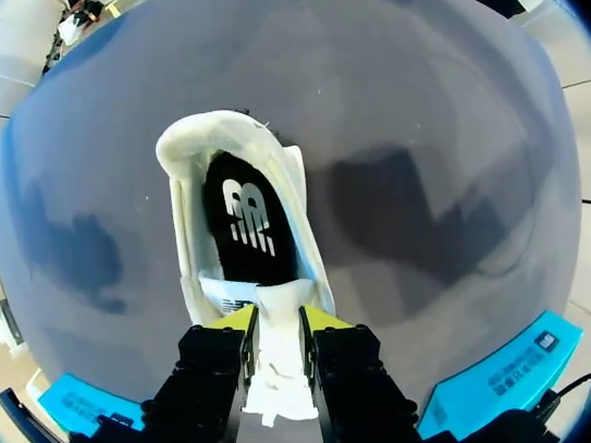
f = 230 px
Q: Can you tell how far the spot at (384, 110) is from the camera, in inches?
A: 7.6 in
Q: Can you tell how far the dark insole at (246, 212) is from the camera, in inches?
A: 6.3 in
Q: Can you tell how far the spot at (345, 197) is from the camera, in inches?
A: 7.9 in
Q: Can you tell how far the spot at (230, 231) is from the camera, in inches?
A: 6.4 in
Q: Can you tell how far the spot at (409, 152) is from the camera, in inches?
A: 7.8 in
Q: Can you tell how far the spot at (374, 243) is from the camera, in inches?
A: 8.2 in
